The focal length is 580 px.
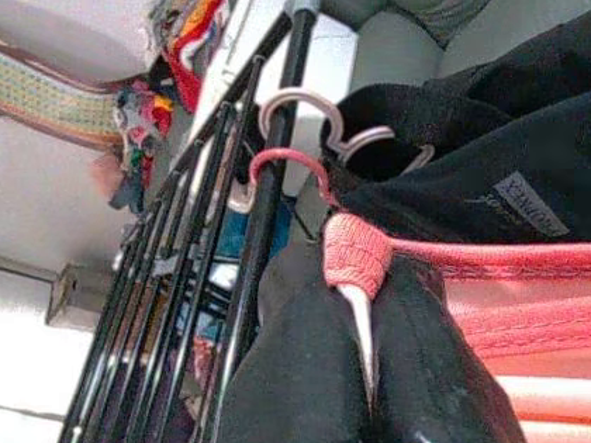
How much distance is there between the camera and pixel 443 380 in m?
0.06

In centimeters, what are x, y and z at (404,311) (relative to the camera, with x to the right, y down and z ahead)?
(1.3, 1.1, 7.0)

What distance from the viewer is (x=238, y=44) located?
1099 millimetres

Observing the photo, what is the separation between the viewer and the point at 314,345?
0.07 metres

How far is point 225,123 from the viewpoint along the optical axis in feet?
2.26

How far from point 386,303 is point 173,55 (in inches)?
61.37

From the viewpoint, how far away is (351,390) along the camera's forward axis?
2.42 inches

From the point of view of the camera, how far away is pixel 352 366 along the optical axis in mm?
64

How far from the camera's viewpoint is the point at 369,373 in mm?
66

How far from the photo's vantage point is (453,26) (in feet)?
3.58

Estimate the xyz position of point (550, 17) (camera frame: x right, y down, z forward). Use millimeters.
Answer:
(377, -301, 834)

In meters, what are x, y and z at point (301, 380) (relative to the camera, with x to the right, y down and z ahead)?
(0.001, 0.017, 0.062)

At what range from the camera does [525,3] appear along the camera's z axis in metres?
0.91
